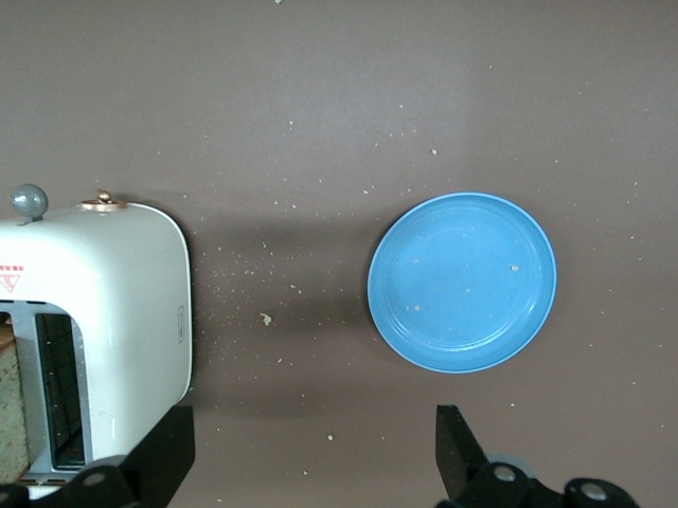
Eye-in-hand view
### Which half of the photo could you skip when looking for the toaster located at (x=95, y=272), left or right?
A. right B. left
A. right

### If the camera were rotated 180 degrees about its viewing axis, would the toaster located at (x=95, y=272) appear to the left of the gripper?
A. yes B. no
B. no

